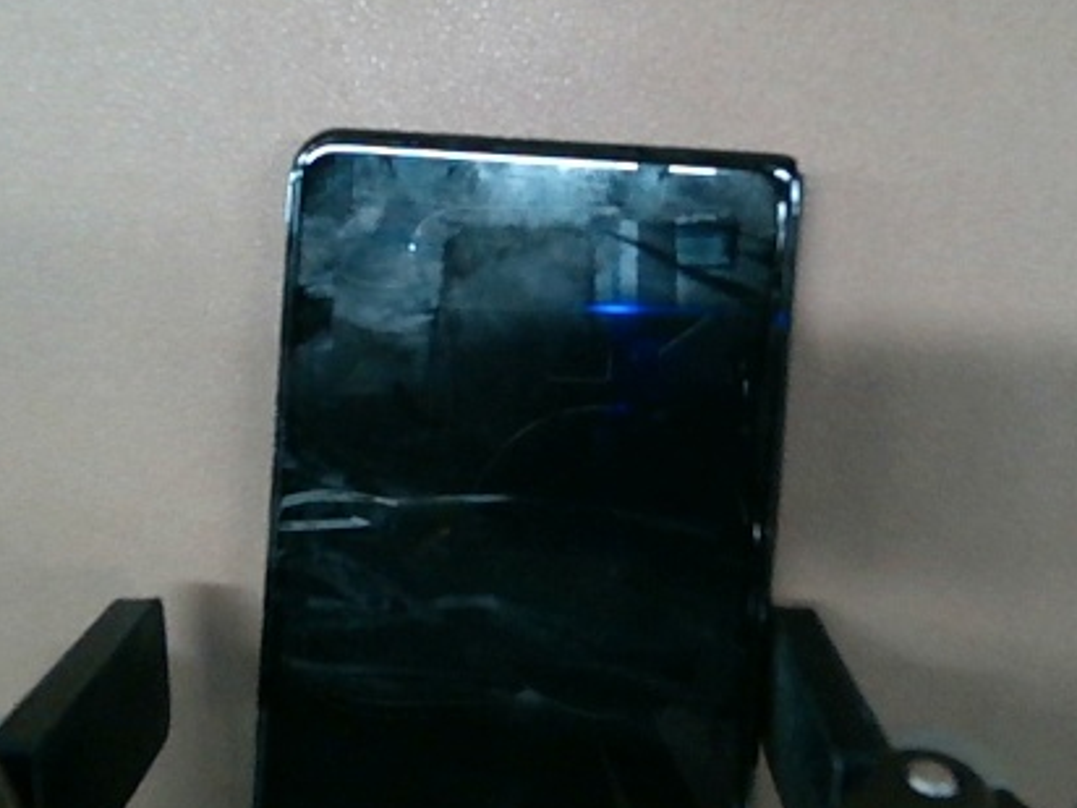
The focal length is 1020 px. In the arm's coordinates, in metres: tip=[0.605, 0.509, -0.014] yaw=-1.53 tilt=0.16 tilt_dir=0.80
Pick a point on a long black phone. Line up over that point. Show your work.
Long black phone: pixel (526, 511)
Going straight down, the gripper lands at: (473, 631)
Error right in the picture ≈ 0.012 m
Error up in the picture ≈ 0.027 m
Picture right, in the arm's axes = (cos(yaw), sin(yaw)) = (cos(-1.53), sin(-1.53)) = (0.041, -0.999)
Picture up, in the arm's axes = (-sin(yaw), cos(yaw)) = (0.999, 0.041)
Move = error right × picture right + error up × picture up = 0.012 × (0.041, -0.999) + 0.027 × (0.999, 0.041) = (0.027, -0.011) m
Goal = tip + move = (0.605, 0.509) + (0.027, -0.011) = (0.632, 0.498) m
Distance to move = √(0.027² + (-0.011)²) = 0.029 m
Lined up already (within 0.02 m)? 0.029 ≥ 0.02, so no
